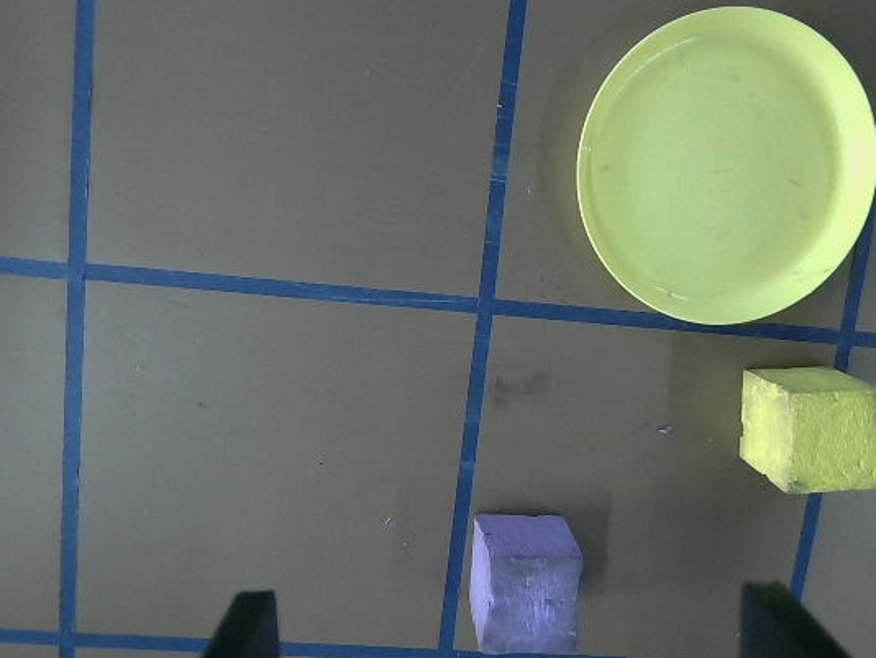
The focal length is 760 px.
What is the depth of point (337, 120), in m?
0.44
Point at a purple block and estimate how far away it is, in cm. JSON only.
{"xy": [529, 584], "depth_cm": 44.1}
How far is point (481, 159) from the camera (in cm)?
45.2
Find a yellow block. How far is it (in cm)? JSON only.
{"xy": [811, 430], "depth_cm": 43.6}
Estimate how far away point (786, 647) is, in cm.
12.5
